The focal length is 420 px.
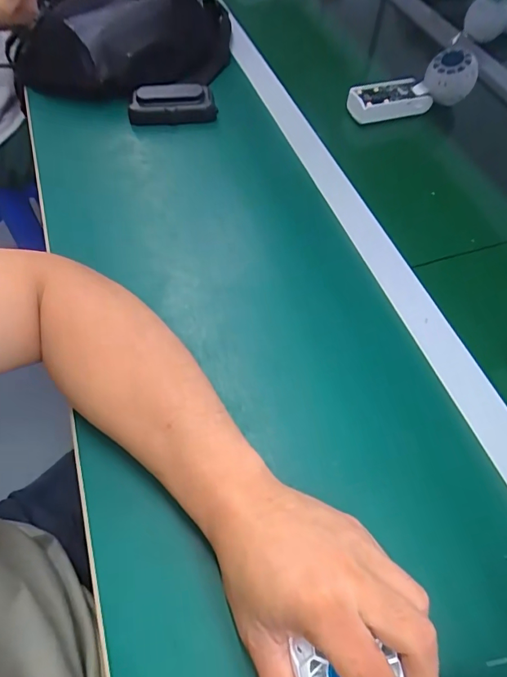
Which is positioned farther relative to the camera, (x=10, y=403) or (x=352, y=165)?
(x=10, y=403)

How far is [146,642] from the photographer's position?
27.5 cm

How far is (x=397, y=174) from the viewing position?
672 mm

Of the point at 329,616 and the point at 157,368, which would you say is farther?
the point at 157,368

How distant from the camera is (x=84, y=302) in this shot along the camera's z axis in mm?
298

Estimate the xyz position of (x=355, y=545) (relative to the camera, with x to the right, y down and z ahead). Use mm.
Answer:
(57, 115, 234)

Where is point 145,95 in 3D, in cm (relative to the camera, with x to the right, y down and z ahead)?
(-13.4, -30.2, 52.4)

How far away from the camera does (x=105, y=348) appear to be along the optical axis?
0.954 feet

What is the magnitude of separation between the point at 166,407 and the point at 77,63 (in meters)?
0.486

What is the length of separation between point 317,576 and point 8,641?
219 millimetres

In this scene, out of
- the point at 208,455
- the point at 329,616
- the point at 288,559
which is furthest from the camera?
the point at 208,455

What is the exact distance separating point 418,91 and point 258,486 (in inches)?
21.99

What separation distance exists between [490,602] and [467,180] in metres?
0.649

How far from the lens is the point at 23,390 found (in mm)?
1314

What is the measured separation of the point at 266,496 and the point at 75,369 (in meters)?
0.156

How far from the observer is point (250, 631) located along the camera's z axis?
0.748 ft

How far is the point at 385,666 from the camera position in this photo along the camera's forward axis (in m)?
0.196

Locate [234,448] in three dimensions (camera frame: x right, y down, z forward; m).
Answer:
(-0.013, 0.071, 0.274)

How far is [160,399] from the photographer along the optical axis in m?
0.281

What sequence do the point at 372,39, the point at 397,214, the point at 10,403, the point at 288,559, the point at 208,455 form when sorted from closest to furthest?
the point at 288,559
the point at 208,455
the point at 397,214
the point at 10,403
the point at 372,39

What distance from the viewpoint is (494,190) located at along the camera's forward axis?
0.740 metres

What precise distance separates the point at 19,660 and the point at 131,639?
79 mm

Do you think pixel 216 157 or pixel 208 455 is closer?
pixel 208 455
